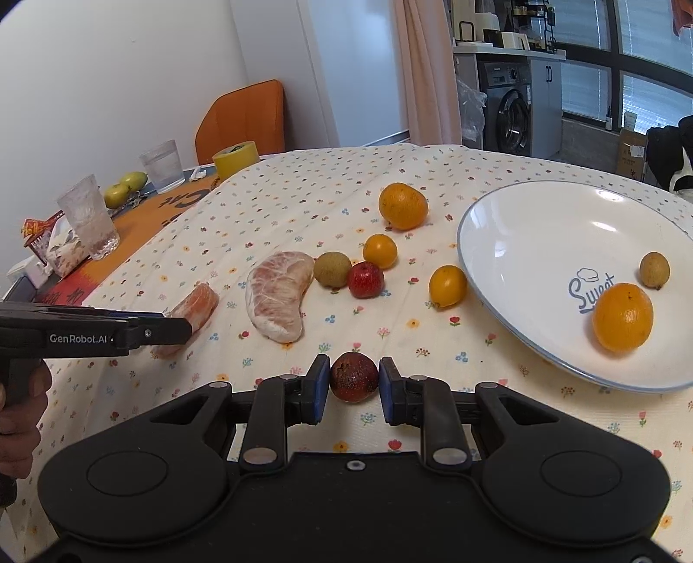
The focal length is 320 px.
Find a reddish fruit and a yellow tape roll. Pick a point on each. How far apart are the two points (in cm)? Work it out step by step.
Reddish fruit: pixel (367, 280), depth ≈ 21.6 cm
Yellow tape roll: pixel (229, 161), depth ≈ 48.8 cm
Offset in the image plane ≈ 30.2 cm
Depth offset = 48.8 - 21.6 = 27.2 cm
Distance = √(offset in the image plane² + depth offset²) = √(30.2² + 27.2²) = 40.6 cm
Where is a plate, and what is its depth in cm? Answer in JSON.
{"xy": [540, 249], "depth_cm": 21.6}
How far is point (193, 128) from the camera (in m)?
1.104
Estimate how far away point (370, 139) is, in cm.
103.6
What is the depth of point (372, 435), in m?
0.147
